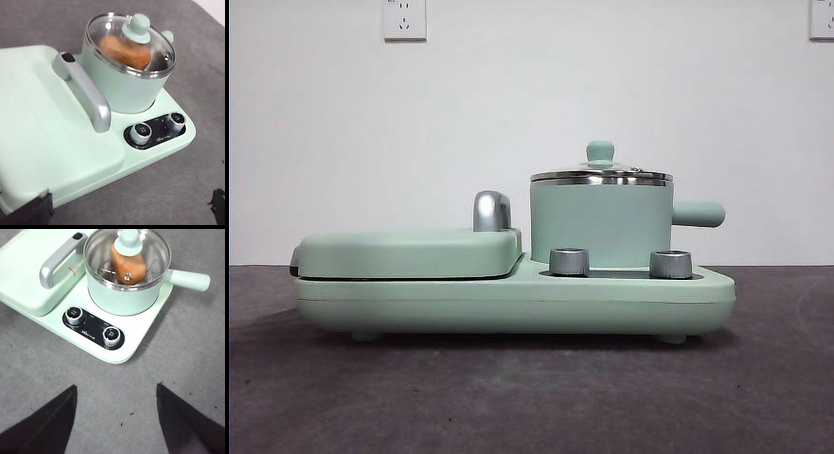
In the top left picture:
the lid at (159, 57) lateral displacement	right 4 centimeters
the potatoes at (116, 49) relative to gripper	left 3 centimeters / up 4 centimeters / forward 36 centimeters
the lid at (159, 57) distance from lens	47 centimeters
